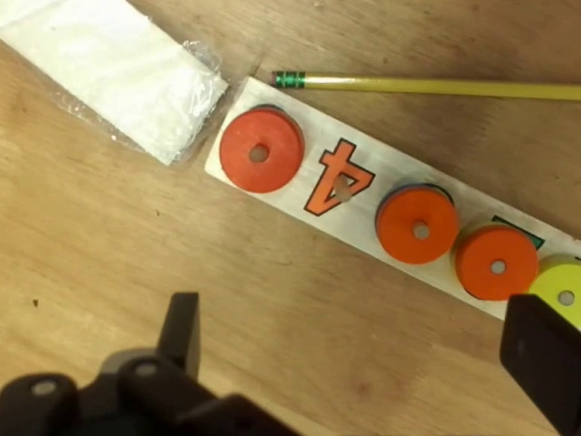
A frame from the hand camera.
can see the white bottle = No.
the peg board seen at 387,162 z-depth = 29 cm.
